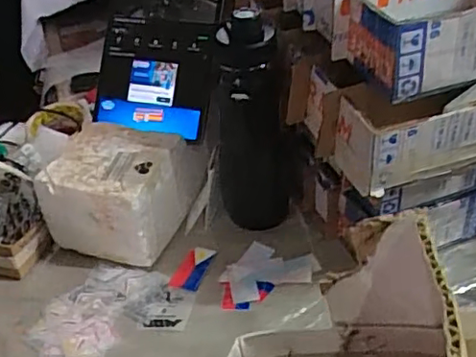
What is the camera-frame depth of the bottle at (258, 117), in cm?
71.5
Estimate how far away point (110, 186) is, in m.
0.69
